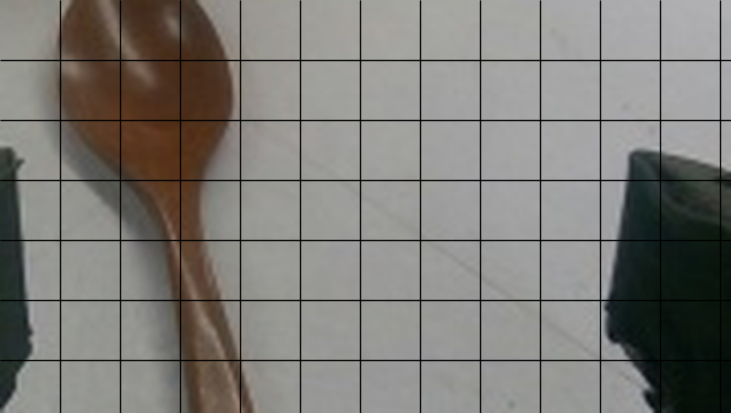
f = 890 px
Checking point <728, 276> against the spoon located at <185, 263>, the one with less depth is point <728, 276>.
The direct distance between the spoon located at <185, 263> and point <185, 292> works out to 0.7 centimetres.
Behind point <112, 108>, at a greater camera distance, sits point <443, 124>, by 3.5 centimetres.
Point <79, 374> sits 17.3 centimetres from the camera.
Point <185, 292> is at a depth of 18.2 centimetres.
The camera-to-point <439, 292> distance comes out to 20.0 centimetres.
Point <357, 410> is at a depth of 17.9 centimetres.
